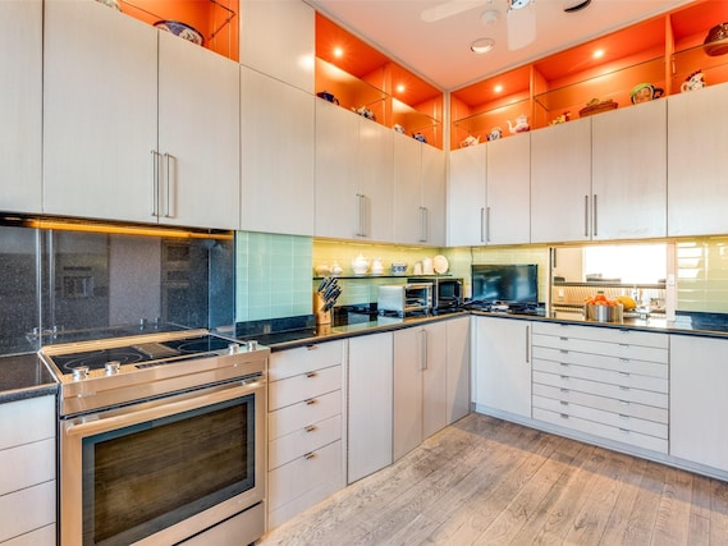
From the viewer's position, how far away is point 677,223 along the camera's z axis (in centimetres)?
250

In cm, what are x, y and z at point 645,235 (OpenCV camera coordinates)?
(201, -27, 263)

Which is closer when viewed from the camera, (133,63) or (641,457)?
(133,63)

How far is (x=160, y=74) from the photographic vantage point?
5.64 feet

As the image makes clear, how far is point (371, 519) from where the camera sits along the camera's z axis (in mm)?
1908

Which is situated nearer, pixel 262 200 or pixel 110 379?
pixel 110 379

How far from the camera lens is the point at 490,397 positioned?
3.19 meters

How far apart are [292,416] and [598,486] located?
188 cm

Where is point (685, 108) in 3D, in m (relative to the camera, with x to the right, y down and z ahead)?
(2.15, -1.11, 2.45)

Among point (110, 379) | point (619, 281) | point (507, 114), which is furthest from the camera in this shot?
point (507, 114)

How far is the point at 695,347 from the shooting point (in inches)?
89.9

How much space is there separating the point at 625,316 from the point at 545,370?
734 millimetres

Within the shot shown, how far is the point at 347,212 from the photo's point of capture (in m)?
2.63

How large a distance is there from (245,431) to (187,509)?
1.14ft

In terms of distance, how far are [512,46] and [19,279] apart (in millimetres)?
2737

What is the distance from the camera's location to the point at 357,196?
2709mm

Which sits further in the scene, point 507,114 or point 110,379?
point 507,114

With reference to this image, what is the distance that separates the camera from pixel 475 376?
3.28 m

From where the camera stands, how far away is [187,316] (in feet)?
6.88

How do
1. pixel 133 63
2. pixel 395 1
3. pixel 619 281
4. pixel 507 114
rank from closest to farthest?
pixel 133 63, pixel 395 1, pixel 619 281, pixel 507 114

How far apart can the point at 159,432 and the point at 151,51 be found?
1676 mm

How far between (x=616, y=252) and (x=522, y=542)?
2.31 m

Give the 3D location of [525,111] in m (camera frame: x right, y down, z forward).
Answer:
(1.55, -1.56, 3.54)
